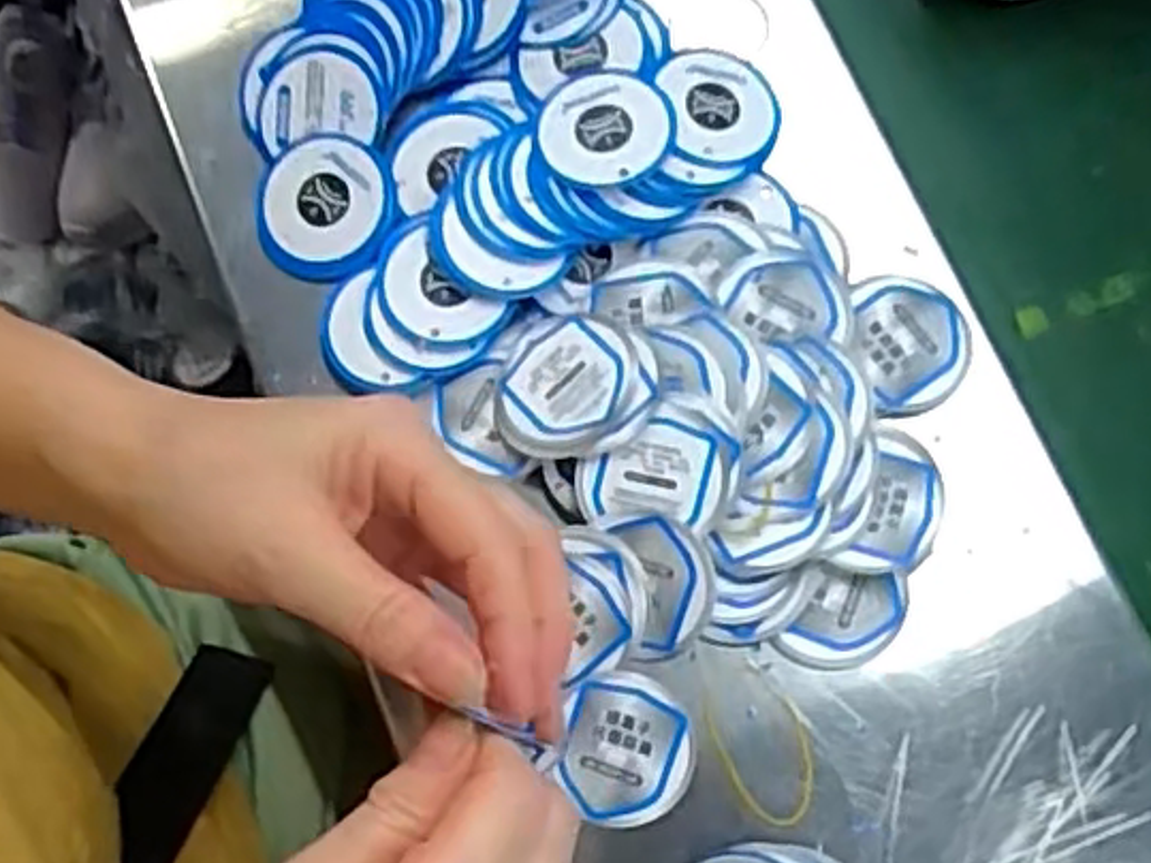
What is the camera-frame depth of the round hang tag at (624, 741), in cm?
39.8
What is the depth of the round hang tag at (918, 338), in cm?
41.4
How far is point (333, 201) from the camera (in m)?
0.442
